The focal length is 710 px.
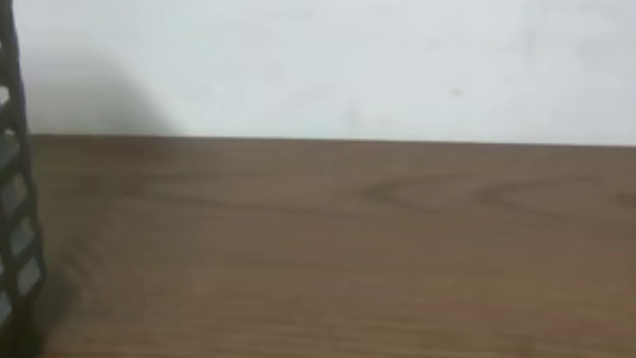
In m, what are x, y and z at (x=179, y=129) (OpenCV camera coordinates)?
(-0.121, -0.042, 0.640)

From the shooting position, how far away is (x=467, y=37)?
22.44 inches

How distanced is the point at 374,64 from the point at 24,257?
0.33 meters

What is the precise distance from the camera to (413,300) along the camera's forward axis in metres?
0.41

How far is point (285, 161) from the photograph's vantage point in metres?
0.59

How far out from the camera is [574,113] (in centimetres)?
58.5

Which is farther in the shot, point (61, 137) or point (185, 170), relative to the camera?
point (61, 137)

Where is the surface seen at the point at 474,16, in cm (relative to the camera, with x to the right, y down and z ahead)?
(12.4, -12.7, 56.3)

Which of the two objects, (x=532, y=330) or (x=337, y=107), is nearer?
(x=532, y=330)

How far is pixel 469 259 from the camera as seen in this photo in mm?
443

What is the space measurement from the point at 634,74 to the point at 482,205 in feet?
0.59

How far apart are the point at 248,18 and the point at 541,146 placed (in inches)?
10.40

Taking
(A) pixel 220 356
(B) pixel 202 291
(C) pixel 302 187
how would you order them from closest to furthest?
(A) pixel 220 356 < (B) pixel 202 291 < (C) pixel 302 187

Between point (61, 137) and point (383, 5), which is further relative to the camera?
point (61, 137)

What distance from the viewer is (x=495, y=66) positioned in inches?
22.72

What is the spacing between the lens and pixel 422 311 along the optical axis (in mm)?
396

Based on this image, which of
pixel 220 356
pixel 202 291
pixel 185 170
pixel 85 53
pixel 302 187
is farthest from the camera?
pixel 85 53

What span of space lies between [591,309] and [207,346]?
0.22 metres

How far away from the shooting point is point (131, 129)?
2.120 feet

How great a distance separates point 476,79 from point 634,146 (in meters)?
0.15

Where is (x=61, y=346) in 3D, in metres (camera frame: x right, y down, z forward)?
(-0.138, 0.091, 0.383)

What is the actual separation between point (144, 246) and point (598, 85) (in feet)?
1.24

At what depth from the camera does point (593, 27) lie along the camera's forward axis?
0.55 meters
